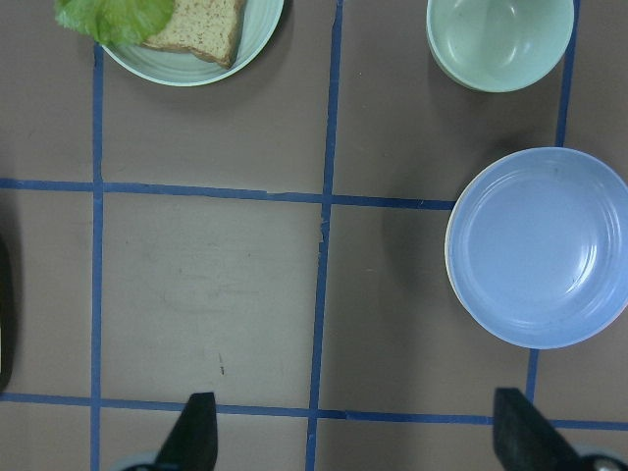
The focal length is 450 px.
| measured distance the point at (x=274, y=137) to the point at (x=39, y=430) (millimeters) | 423 |
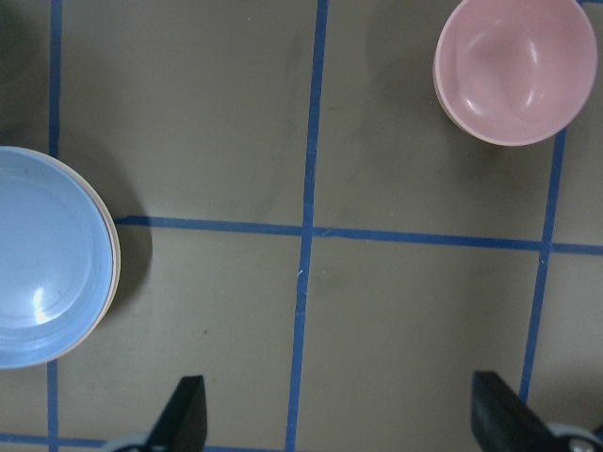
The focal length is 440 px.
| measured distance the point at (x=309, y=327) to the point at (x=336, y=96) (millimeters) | 228 |
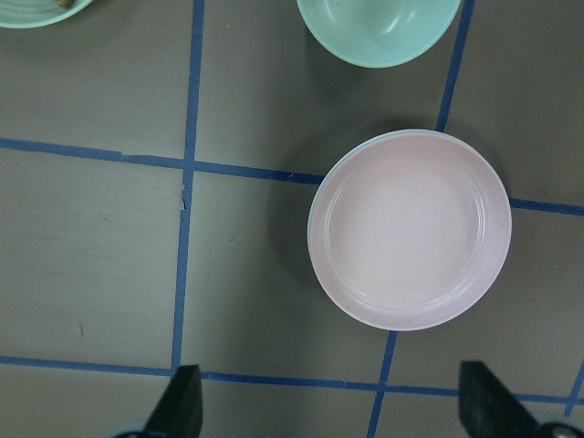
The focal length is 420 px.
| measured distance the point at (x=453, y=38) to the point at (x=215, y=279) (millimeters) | 339 |
